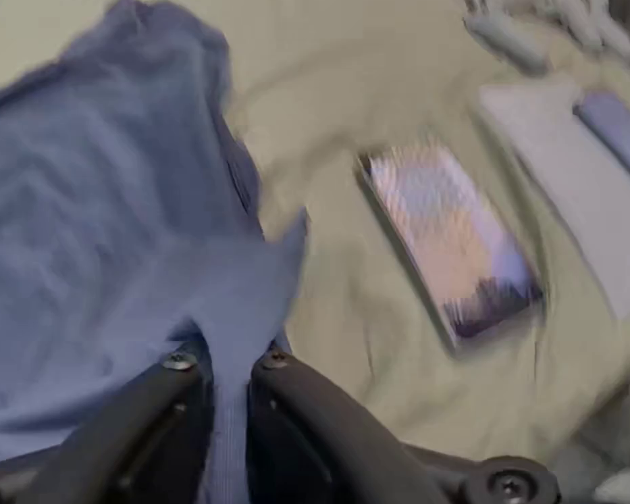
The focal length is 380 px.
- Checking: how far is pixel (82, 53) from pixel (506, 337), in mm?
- 482 millimetres
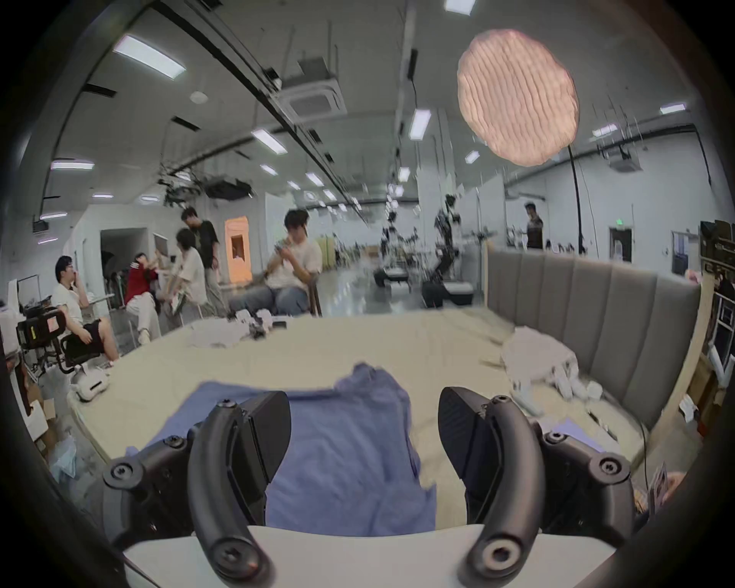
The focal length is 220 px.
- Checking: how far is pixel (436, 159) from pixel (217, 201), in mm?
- 7535 millimetres
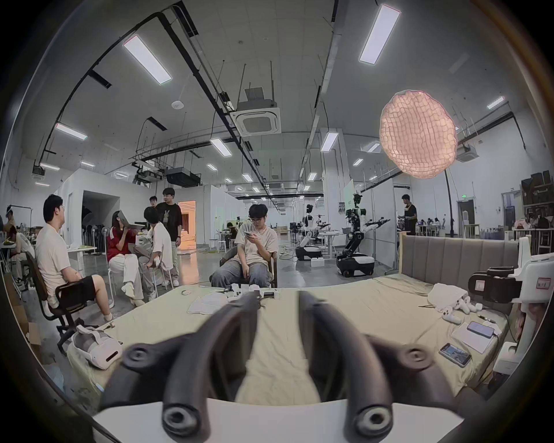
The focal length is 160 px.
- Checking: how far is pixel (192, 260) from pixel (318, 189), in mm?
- 6478 millimetres
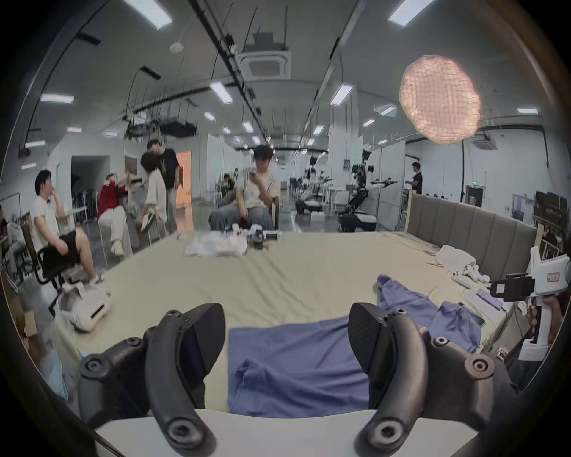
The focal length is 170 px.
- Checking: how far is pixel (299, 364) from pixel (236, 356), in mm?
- 137 millimetres
